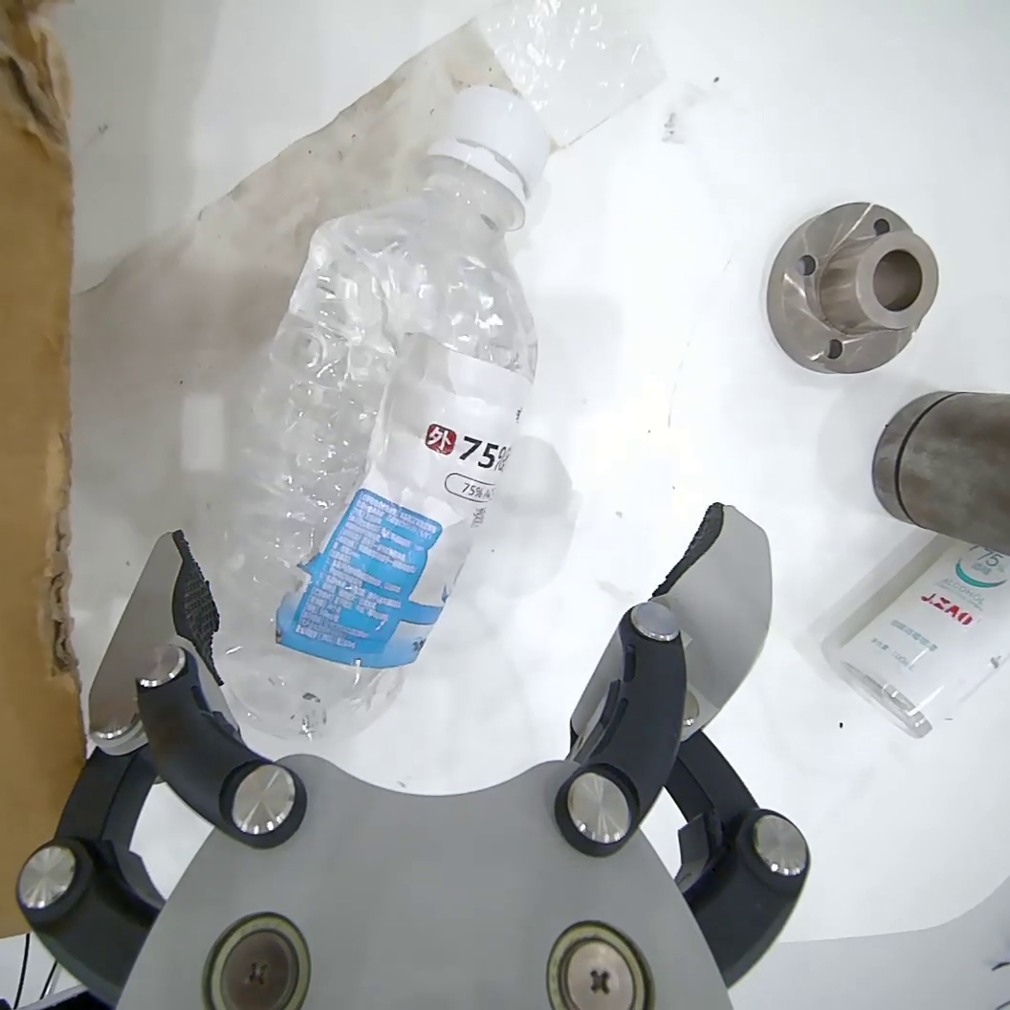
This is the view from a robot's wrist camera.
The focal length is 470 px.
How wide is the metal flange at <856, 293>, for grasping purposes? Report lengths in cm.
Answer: The metal flange at <856, 293>: about 5.0 centimetres.
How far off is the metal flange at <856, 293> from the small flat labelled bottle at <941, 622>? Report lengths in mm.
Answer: It's about 123 millimetres.
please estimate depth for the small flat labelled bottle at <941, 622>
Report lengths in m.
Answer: It's roughly 0.152 metres from the lens.
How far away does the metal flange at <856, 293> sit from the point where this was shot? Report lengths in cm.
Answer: It's 13.3 centimetres away.
